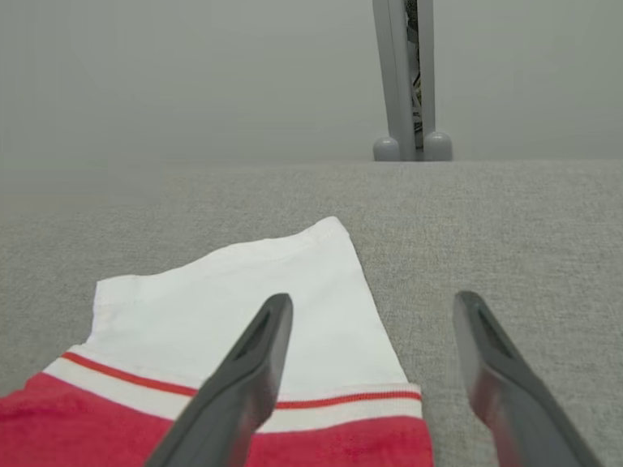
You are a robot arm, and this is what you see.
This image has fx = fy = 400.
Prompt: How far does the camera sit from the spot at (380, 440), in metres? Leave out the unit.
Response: 0.129

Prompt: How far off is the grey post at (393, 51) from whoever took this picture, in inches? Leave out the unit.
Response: 19.9

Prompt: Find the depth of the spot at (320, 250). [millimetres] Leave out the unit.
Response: 224

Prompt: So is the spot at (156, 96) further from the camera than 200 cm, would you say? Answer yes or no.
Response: no

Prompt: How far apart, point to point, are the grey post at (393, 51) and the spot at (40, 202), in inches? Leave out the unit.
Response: 16.1

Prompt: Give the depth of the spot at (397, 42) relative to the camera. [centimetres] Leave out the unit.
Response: 49.9

